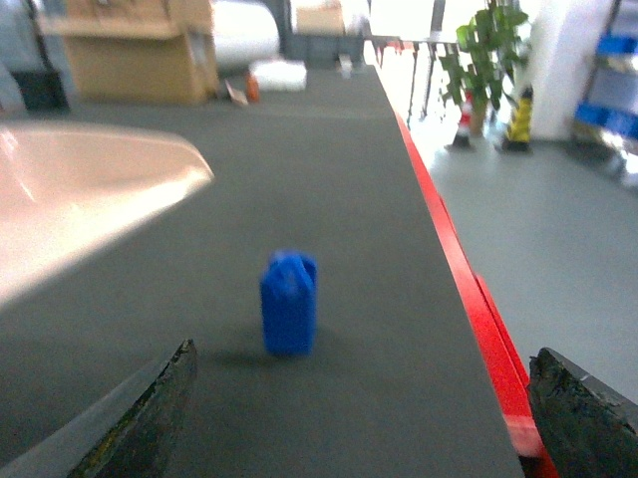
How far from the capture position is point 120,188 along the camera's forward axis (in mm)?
377

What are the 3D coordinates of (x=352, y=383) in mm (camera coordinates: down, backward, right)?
(122, -355, 23)

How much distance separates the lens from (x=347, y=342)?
1.309 ft

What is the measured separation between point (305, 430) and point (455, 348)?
0.17m

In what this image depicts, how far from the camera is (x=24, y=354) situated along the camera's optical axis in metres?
0.38

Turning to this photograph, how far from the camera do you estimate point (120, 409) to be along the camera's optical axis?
0.235ft

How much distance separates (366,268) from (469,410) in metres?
0.23

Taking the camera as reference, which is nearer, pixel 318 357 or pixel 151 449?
pixel 151 449

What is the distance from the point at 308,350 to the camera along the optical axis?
377 mm

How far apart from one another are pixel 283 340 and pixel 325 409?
2.96 inches

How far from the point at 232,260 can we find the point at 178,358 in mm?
452

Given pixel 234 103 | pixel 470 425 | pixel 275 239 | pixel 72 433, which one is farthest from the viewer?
pixel 234 103

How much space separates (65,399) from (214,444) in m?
0.14

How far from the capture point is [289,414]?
325 millimetres

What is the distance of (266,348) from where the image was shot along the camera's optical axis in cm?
38.2

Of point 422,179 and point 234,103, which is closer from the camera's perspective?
point 422,179

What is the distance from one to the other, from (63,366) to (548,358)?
40.7cm

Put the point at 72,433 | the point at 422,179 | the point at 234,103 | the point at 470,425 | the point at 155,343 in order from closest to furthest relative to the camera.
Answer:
the point at 72,433 < the point at 470,425 < the point at 155,343 < the point at 422,179 < the point at 234,103

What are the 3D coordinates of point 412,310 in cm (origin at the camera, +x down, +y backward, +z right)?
(7.1, -44.9, 9.6)

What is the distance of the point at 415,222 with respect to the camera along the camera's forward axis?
65.3cm

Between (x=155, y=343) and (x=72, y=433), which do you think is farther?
(x=155, y=343)

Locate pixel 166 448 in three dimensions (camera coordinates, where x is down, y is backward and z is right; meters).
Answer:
(0.042, -0.082, -0.033)

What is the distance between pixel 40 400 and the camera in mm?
331
